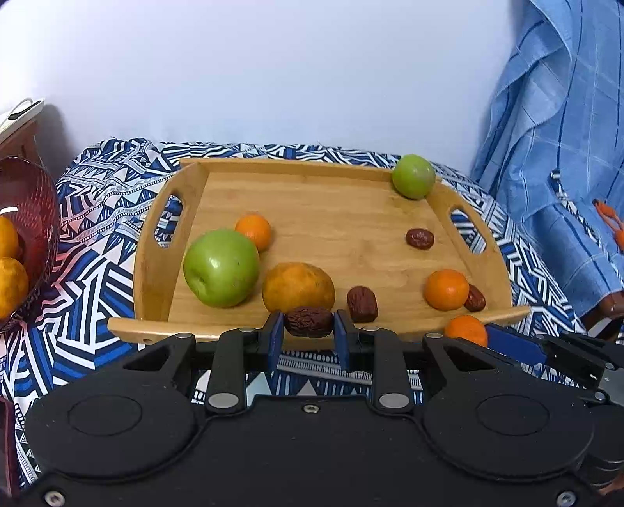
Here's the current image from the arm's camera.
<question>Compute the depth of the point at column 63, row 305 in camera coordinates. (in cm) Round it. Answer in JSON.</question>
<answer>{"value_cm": 20}</answer>
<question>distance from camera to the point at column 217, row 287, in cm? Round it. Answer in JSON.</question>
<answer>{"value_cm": 19}</answer>
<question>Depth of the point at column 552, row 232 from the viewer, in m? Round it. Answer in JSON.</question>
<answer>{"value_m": 0.42}</answer>
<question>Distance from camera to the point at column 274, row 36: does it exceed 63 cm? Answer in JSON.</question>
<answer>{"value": false}</answer>
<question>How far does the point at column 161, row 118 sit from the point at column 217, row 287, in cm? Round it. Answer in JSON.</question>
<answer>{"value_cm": 43}</answer>
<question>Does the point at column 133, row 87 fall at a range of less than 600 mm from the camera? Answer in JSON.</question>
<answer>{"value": true}</answer>
